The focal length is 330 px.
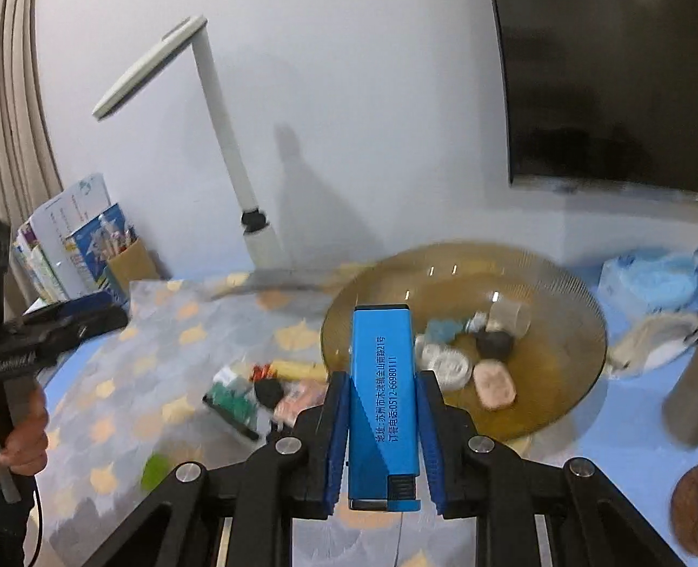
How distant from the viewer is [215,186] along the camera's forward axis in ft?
1.744

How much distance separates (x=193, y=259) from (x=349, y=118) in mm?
431

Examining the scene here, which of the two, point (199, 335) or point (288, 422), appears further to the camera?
point (199, 335)

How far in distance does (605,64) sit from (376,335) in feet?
1.104

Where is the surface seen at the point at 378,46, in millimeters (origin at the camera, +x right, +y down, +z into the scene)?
(30, -301, 344)

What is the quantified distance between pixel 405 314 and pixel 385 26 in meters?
0.391

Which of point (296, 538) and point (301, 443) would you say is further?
point (296, 538)

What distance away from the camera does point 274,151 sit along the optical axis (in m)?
0.468

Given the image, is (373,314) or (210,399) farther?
(210,399)

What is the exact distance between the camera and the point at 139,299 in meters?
0.603

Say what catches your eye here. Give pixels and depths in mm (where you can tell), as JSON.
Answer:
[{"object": "patterned cloth", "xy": [121, 346], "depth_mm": 502}, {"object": "blue lighter", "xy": [384, 400], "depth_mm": 104}, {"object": "amber glass bowl", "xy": [554, 292]}]

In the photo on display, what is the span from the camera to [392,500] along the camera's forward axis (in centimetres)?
8.5

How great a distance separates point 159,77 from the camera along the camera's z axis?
1.414ft

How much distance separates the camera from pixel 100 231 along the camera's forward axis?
1.878 ft

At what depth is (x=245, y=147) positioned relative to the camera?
1.560 feet

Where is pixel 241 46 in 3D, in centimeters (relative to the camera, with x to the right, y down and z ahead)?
(-16.5, -34.6, 38.0)

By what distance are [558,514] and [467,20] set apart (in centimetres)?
45.4

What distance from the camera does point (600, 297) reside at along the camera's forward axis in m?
0.358
